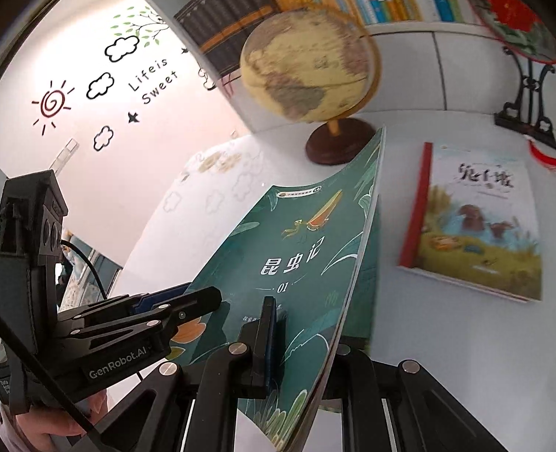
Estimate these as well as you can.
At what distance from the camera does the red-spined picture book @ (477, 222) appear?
Approximately 182mm.
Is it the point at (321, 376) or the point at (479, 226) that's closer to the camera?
The point at (321, 376).
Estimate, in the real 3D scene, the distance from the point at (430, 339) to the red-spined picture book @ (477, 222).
Approximately 144mm.
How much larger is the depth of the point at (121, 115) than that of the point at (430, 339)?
Approximately 963mm.
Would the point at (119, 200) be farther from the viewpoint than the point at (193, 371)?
Yep.
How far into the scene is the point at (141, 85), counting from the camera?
Approximately 1170mm.
